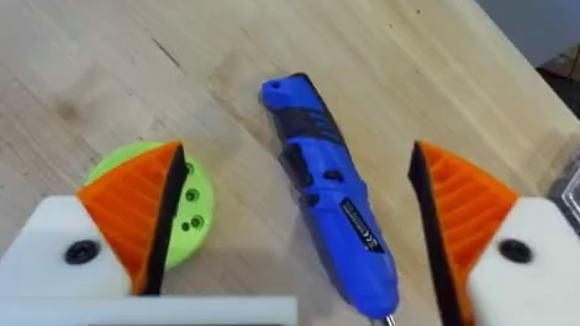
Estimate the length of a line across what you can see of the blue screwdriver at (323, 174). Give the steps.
Real size ~ 20.1 cm
Edges: (285, 77), (382, 321)
Apparent size = sqrt((382 - 285)**2 + (321 - 77)**2) = 263 px
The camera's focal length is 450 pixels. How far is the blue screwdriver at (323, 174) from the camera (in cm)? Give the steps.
Distance from the camera = focal length * real size / apparent size = 450 * 20.1 / 263 = 34.4 cm
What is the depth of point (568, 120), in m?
0.546
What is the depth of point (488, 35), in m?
0.522
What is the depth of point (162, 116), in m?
0.347
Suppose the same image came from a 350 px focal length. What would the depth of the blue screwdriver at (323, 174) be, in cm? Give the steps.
Distance from the camera = focal length * real size / apparent size = 350 * 20.1 / 263 = 26.7 cm
